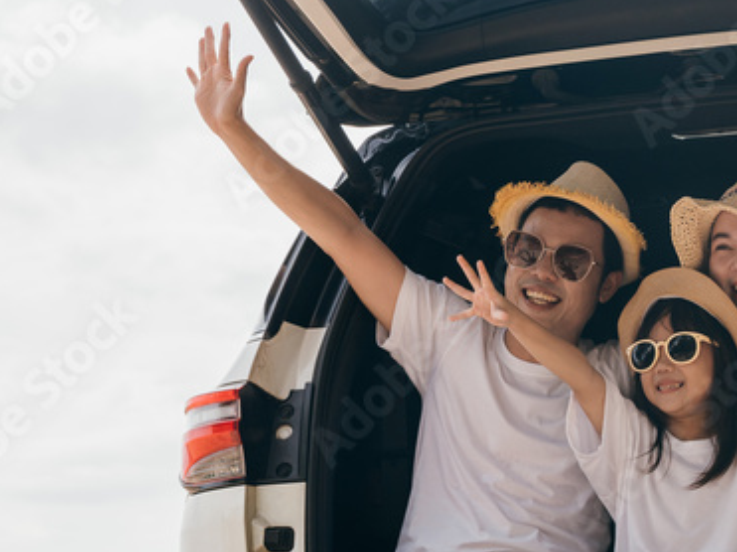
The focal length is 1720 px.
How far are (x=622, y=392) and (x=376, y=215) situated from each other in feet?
2.05

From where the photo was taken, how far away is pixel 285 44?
3.75 meters

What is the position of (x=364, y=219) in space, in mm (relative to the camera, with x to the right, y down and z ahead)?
(-10, -118, 3653)

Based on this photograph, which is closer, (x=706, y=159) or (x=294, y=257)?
(x=294, y=257)

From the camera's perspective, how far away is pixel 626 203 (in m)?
4.20

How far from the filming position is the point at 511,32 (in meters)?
3.79

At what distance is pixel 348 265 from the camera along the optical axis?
3479 mm

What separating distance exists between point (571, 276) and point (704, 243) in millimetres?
280

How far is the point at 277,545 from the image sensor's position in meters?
3.20

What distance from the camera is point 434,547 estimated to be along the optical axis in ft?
11.0

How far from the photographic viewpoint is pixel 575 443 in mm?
3463

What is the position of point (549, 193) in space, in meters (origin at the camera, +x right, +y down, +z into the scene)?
(0.38, -0.17, 3.75)

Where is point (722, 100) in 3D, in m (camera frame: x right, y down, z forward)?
(0.75, -0.37, 3.81)

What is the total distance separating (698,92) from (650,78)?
0.35 feet

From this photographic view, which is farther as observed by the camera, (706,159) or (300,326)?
(706,159)

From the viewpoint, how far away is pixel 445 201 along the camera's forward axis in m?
4.05

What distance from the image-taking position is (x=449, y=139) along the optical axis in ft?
12.1

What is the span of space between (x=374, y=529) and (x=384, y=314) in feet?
1.53

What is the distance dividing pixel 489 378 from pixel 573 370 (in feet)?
0.65

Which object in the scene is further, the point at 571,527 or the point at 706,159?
the point at 706,159

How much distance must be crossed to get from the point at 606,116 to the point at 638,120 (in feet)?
0.26
